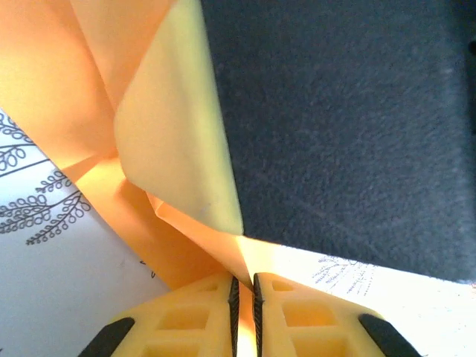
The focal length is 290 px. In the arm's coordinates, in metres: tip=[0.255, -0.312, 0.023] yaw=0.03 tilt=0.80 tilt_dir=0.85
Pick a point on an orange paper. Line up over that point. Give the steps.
Orange paper: at (88, 132)
Where the gripper would land: (246, 284)
Offset right in the picture ≈ -0.047 m
Offset up in the picture ≈ 0.045 m
Picture right, in the arm's axes = (cos(yaw), sin(yaw)) = (cos(0.03), sin(0.03)) = (1.000, 0.030)
Picture up, in the arm's axes = (-sin(yaw), cos(yaw)) = (-0.030, 1.000)
Move = offset right · picture right + offset up · picture up = -0.047 · (1.000, 0.030) + 0.045 · (-0.030, 1.000) = (-0.048, 0.044) m
Goal = tip + move = (0.255, -0.312) + (-0.048, 0.044) = (0.207, -0.268) m
Distance to move = √((-0.048)² + 0.044²) = 0.065 m
Lined up already (within 0.02 m)? 0.065 ≥ 0.02, so no
